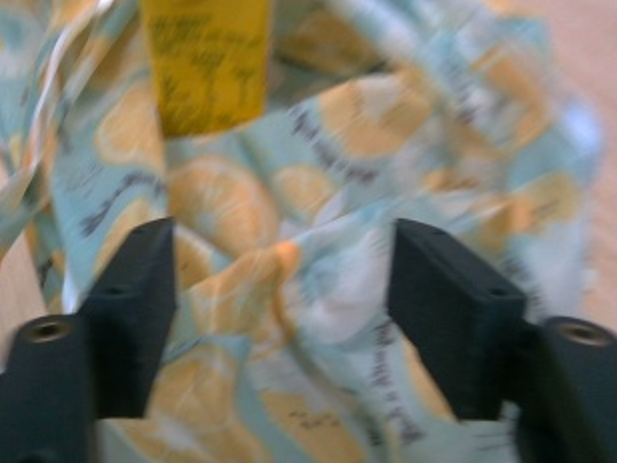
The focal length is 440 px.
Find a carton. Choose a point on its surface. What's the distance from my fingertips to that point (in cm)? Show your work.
Where the fingertips would meet: at (280, 247), depth ≈ 11.2 cm
Carton: at (209, 51), depth ≈ 14.8 cm
Ahead = object depth - fingertip depth = 14.8 - 11.2 = 3.6 cm
Right of the fingertips ≈ -2.1 cm
Down from the fingertips ≈ -6.5 cm
Distance = √(ahead² + right² + down²) = √(3.6² + (-2.1)² + (-6.5)²) = 7.7 cm
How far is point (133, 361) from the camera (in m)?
0.071
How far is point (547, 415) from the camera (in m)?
0.062
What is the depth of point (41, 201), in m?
0.158
